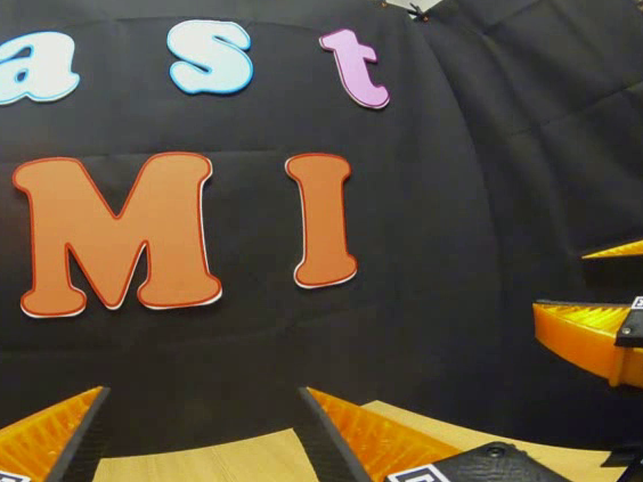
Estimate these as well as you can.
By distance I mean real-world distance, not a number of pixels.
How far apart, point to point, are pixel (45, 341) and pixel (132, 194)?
About 25.7 centimetres
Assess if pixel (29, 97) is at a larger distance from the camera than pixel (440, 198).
No
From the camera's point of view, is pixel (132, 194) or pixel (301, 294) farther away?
Pixel (301, 294)
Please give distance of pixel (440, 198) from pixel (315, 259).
About 32.7 centimetres
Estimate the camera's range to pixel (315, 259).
About 55.3 centimetres
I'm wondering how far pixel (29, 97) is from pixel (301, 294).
About 52.3 centimetres
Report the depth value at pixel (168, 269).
About 43.9 centimetres
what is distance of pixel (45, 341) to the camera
About 35.4 centimetres
